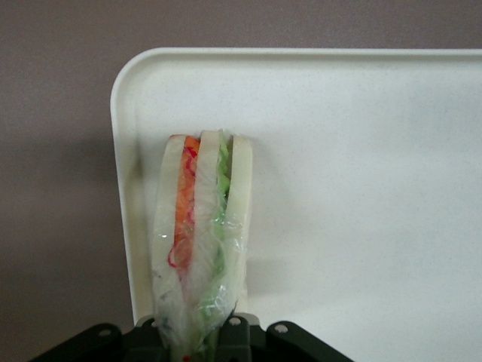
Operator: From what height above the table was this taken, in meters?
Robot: 0.192 m.
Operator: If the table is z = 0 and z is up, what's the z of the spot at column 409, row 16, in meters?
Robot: 0.000 m.
